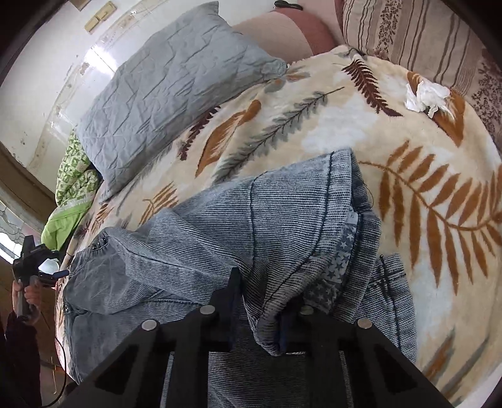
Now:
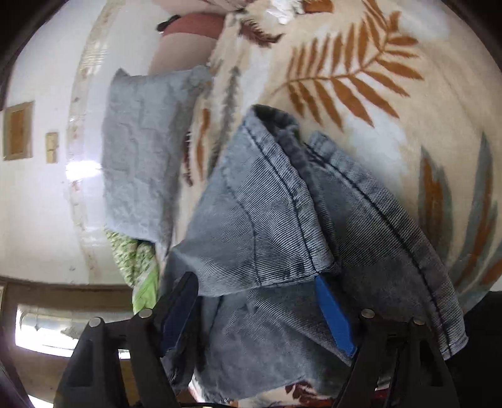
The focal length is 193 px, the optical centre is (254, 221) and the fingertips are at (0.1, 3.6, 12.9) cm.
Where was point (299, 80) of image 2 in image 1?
[399, 178]
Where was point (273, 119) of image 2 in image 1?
[354, 189]
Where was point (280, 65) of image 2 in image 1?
[381, 140]
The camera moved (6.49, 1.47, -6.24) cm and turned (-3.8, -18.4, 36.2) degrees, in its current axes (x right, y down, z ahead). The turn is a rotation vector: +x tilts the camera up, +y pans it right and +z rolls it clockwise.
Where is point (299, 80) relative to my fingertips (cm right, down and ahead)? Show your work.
Match in image 1: (399, 178)
Lens distortion: too large to triangulate
Depth: about 14.8 cm
Right of the camera: about 4.4 cm
Down from the camera: about -13.8 cm
From the fingertips = (right, down, depth) - fingertips = (4.4, -13.8, 14.8) - (0.1, 3.6, 12.9) = (4.3, -17.4, 1.9) cm
Between the fingers? no
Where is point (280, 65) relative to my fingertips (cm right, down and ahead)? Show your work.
Match in image 1: (381, 140)
Lens distortion: too large to triangulate
Depth: about 17.0 cm
Right of the camera: about 3.0 cm
Down from the camera: about -18.3 cm
From the fingertips = (right, down, depth) - fingertips = (3.0, -18.3, 17.0) - (0.1, 3.6, 12.9) = (2.9, -21.9, 4.1) cm
Between the fingers? no
